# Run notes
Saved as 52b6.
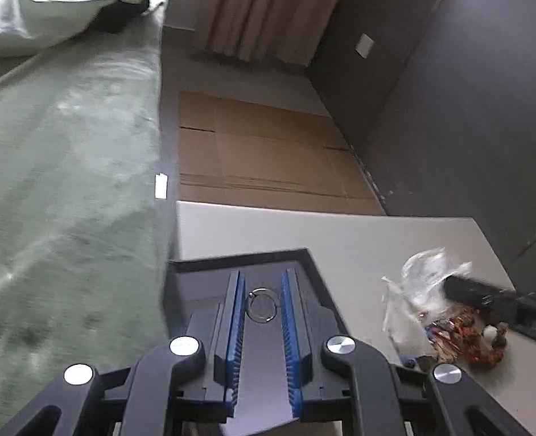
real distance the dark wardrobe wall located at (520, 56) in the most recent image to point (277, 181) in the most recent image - 82.9 cm
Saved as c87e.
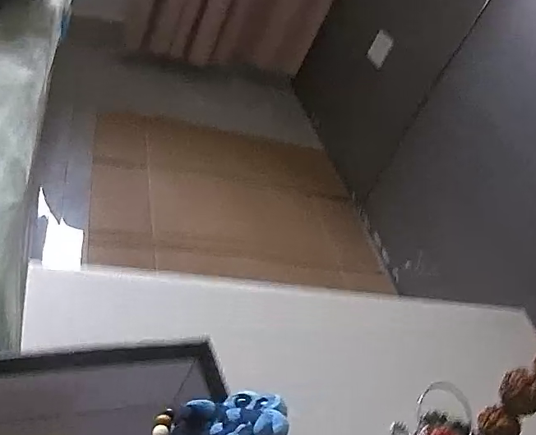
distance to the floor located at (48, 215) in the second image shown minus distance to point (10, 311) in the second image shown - 65.6 cm
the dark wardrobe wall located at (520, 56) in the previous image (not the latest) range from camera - 66.0 cm
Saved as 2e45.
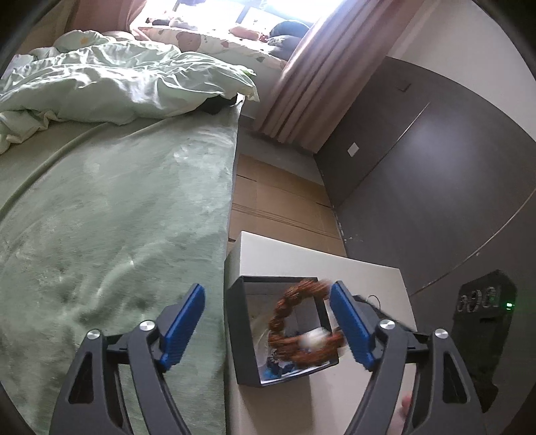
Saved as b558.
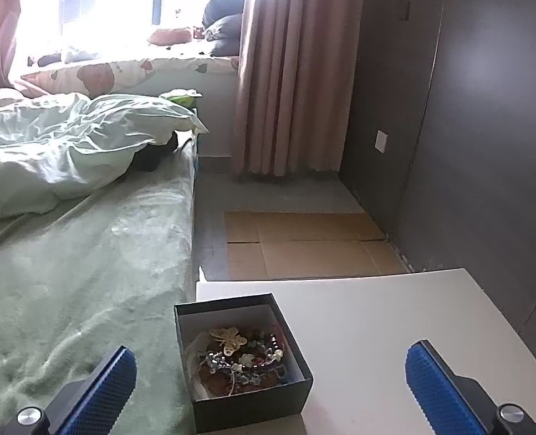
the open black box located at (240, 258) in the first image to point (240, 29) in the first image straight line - 147.0 cm
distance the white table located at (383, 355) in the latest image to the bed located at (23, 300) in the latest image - 47.5 cm
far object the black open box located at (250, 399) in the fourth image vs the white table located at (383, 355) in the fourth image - the white table
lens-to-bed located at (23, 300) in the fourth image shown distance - 36.7 cm
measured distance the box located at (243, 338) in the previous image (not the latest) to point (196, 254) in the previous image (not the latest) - 13.4 cm
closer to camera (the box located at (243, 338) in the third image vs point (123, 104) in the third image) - the box located at (243, 338) in the third image
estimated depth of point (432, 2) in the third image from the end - 117.7 cm
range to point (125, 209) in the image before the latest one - 24.5 cm
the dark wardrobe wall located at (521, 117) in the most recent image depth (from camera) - 69.2 cm
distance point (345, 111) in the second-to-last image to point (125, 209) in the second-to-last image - 166.2 cm
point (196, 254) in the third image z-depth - 26.6 cm
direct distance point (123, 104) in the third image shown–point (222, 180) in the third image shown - 30.8 cm
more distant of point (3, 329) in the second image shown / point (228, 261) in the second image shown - point (228, 261) in the second image shown
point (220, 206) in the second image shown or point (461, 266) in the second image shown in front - point (461, 266) in the second image shown
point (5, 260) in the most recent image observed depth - 43.2 cm
